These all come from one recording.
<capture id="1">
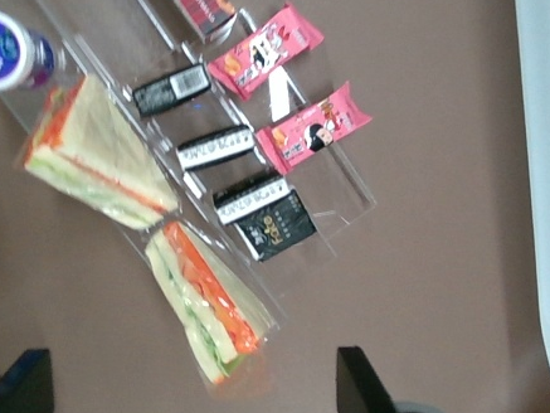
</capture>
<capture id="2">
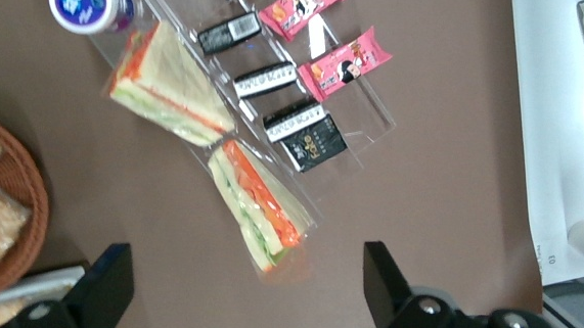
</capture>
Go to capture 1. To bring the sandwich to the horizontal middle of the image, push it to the right.
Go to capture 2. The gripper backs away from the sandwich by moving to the right.
